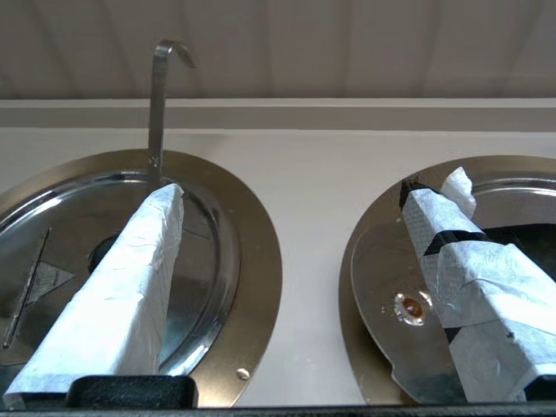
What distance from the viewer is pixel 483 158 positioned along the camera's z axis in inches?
13.26

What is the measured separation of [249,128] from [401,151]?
0.162 m

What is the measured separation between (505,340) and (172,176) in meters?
0.259

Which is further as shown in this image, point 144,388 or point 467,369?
point 467,369

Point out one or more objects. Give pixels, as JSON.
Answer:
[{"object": "lid", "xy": [377, 286]}]

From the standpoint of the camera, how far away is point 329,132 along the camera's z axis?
1.322 ft

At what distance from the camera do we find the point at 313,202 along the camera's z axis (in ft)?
1.127

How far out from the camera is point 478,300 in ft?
0.270

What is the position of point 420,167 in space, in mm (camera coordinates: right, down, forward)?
(135, -39, 362)

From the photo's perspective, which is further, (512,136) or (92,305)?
(512,136)

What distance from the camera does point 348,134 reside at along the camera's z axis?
1.311 feet

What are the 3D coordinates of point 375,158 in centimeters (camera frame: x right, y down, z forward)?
(9.6, -4.9, 37.4)

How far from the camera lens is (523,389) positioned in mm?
67

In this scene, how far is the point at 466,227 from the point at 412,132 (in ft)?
1.033

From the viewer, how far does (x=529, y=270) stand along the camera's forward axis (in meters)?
0.086

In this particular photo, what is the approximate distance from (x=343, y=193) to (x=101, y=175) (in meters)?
0.210

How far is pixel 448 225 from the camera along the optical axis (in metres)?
0.103

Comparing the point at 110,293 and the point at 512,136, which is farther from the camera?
the point at 512,136
